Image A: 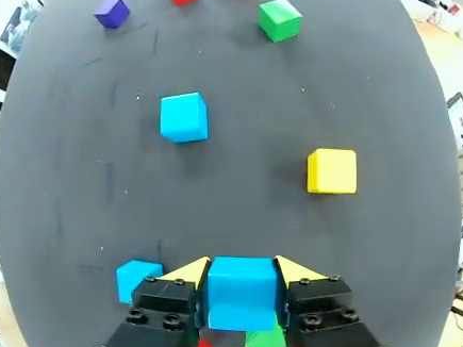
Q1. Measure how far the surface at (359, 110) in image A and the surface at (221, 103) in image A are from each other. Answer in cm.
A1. 13 cm

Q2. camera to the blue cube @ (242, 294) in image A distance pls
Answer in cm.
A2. 9 cm

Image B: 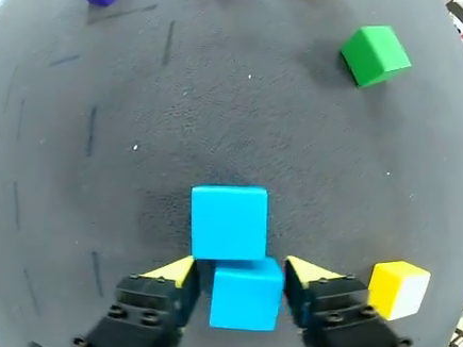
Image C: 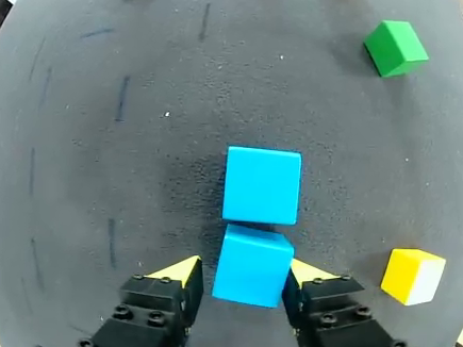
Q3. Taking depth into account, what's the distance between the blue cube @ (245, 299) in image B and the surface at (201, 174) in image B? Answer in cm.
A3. 7 cm

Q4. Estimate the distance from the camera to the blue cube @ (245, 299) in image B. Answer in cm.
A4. 8 cm

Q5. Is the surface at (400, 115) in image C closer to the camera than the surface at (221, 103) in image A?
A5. Yep

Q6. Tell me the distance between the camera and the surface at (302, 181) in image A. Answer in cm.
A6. 17 cm

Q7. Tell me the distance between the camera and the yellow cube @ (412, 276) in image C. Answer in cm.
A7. 9 cm

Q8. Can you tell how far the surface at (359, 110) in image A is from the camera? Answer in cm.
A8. 18 cm

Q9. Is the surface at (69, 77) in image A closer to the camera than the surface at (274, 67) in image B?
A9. Nope

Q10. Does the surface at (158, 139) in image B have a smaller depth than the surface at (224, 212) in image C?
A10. Nope

